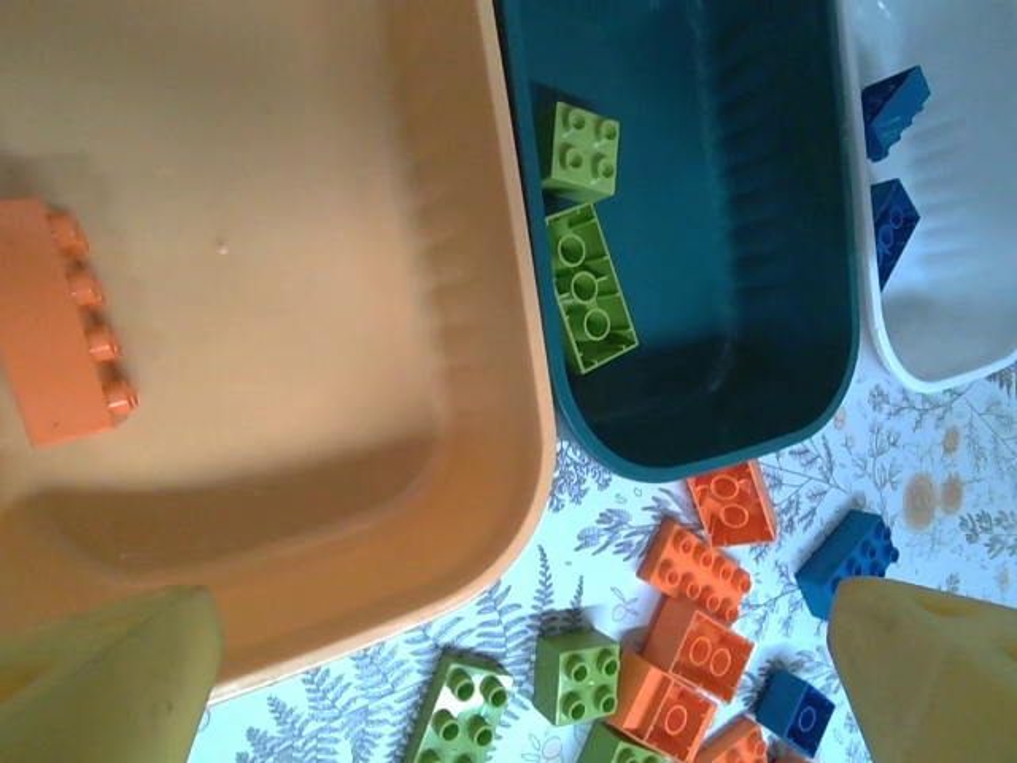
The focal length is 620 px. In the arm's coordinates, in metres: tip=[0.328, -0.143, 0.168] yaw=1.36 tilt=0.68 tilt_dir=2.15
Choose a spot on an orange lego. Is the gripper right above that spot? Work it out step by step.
Orange lego: at (58, 348)
Spot straight below the gripper: (318, 486)
Offset right in the picture ≈ -0.073 m
Offset up in the picture ≈ 0.046 m
Picture right, in the arm's axes = (cos(yaw), sin(yaw)) = (cos(1.36), sin(1.36)) = (0.209, 0.978)
Picture up, in the arm's axes = (-sin(yaw), cos(yaw)) = (-0.978, 0.209)
Move = offset right × picture right + offset up × picture up = -0.073 × (0.209, 0.978) + 0.046 × (-0.978, 0.209) = (-0.060, -0.062) m
Goal = tip + move = (0.328, -0.143) + (-0.060, -0.062) = (0.268, -0.205) m
Length of the move = √((-0.060)² + (-0.062)²) = 0.086 m
Lined up (within 0.02 m)? 0.086 ≥ 0.02, so no
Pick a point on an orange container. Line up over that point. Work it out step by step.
Orange container: at (288, 175)
Spot straight below the gripper: (318, 486)
Offset right in the picture ≈ -0.010 m
Offset up in the picture ≈ 0.110 m
Picture right, in the arm's axes = (cos(yaw), sin(yaw)) = (cos(1.36), sin(1.36)) = (0.209, 0.978)
Picture up, in the arm's axes = (-sin(yaw), cos(yaw)) = (-0.978, 0.209)
Move = offset right × picture right + offset up × picture up = -0.010 × (0.209, 0.978) + 0.110 × (-0.978, 0.209) = (-0.110, 0.013) m
Goal = tip + move = (0.328, -0.143) + (-0.110, 0.013) = (0.218, -0.130) m
Length of the move = √((-0.110)² + 0.013²) = 0.111 m
Lined up to begin with (within 0.02 m)? 0.111 ≥ 0.02, so no
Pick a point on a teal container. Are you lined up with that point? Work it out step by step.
Teal container: at (728, 226)
Spot straight below the gripper: (318, 486)
Offset right in the picture ≈ 0.201 m
Offset up in the picture ≈ 0.115 m
Picture right, in the arm's axes = (cos(yaw), sin(yaw)) = (cos(1.36), sin(1.36)) = (0.209, 0.978)
Picture up, in the arm's axes = (-sin(yaw), cos(yaw)) = (-0.978, 0.209)
Move = offset right × picture right + offset up × picture up = 0.201 × (0.209, 0.978) + 0.115 × (-0.978, 0.209) = (-0.070, 0.221) m
Goal = tip + move = (0.328, -0.143) + (-0.070, 0.221) = (0.258, 0.078) m
Length of the move = √((-0.070)² + 0.221²) = 0.232 m
Lined up (within 0.02 m)? 0.232 ≥ 0.02, so no
